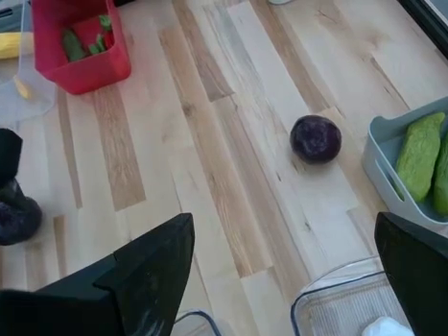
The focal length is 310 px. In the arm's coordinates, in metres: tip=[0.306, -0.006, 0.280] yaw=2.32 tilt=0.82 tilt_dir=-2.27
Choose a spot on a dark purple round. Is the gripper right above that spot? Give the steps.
Dark purple round: pixel (315, 132)
Going straight down, the gripper lands at: (297, 295)
Offset right in the picture ≈ 0.031 m
Offset up in the picture ≈ 0.183 m
Picture right, in the arm's axes = (cos(yaw), sin(yaw)) = (cos(2.32), sin(2.32)) = (-0.681, 0.732)
Picture up, in the arm's axes = (-sin(yaw), cos(yaw)) = (-0.732, -0.681)
Move = offset right · picture right + offset up · picture up = 0.031 · (-0.681, 0.732) + 0.183 · (-0.732, -0.681) = (-0.155, -0.102) m
New position = tip + move = (0.306, -0.006) + (-0.155, -0.102) = (0.151, -0.108) m
Length of the move = √((-0.155)² + (-0.102)²) = 0.186 m
Lined up (within 0.02 m)? 0.186 ≥ 0.02, so no
